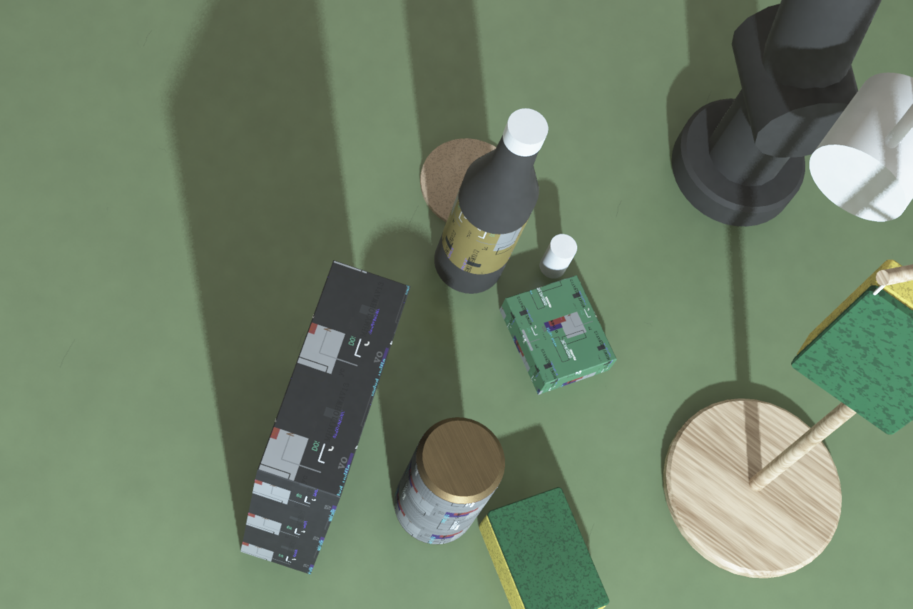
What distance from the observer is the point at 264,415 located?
1.218 meters

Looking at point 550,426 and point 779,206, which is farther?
point 779,206

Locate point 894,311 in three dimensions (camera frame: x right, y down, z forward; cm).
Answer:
(22.1, 0.3, 76.6)

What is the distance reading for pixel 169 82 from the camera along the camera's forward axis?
1.324 m

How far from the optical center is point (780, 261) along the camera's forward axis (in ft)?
4.473

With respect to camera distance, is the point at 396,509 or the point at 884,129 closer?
the point at 884,129

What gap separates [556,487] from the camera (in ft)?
3.923

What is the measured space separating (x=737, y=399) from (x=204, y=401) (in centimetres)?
44.6

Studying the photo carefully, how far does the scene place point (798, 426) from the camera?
50.58 inches

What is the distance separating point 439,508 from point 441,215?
0.304 meters

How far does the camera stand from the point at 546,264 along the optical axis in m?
1.300

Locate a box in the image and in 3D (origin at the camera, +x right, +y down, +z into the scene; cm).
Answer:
(557, 334), at (8.4, 2.5, 126.4)

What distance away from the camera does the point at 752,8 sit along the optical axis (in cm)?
147.3

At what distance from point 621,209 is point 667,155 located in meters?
0.076

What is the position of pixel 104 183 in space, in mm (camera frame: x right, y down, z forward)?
(-296, -101, 1274)

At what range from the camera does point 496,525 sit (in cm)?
117.3

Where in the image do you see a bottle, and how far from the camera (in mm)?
(492, 207), 1162 mm

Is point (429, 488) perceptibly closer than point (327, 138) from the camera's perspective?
Yes

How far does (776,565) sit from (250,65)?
62.3 centimetres
